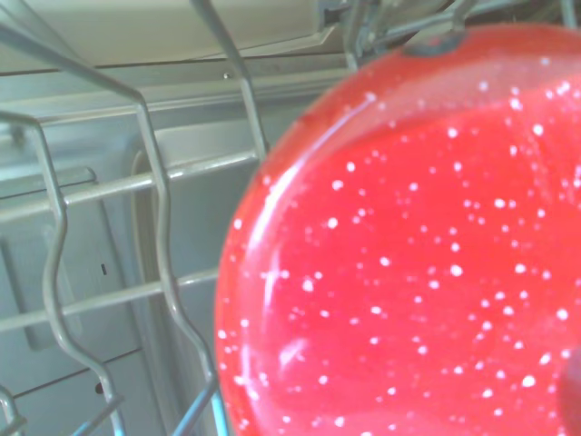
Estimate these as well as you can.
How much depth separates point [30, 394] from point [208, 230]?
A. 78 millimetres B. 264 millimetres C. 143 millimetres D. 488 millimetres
A.
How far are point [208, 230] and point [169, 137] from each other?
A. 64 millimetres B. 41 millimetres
A.
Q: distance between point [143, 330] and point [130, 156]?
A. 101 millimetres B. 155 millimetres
A.
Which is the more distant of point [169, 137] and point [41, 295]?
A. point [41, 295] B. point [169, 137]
B.
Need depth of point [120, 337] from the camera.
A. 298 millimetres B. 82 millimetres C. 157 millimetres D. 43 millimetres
A.
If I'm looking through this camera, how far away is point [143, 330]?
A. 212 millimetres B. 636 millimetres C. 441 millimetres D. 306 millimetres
D.
